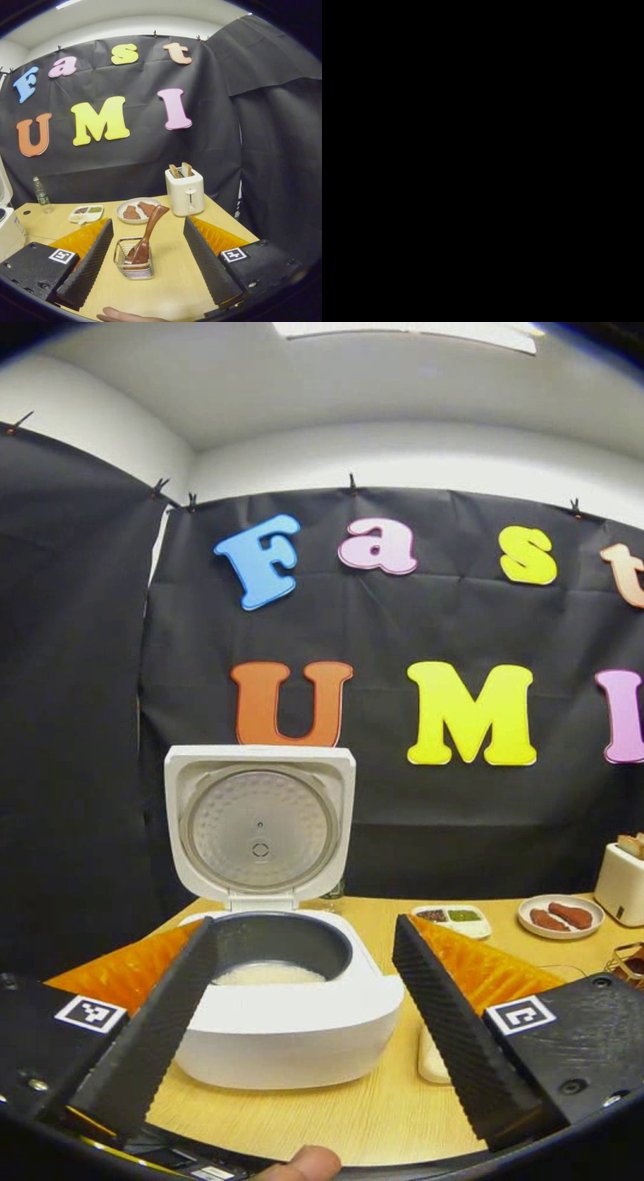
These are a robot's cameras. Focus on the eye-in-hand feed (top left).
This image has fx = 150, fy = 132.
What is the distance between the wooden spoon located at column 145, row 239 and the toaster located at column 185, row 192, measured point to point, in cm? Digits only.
24.9

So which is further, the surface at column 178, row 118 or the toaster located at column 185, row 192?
surface at column 178, row 118

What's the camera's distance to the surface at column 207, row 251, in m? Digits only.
0.080

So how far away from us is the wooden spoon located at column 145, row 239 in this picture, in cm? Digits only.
26.4

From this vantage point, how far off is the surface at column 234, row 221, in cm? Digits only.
40.2

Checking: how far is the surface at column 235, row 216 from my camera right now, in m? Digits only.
0.992

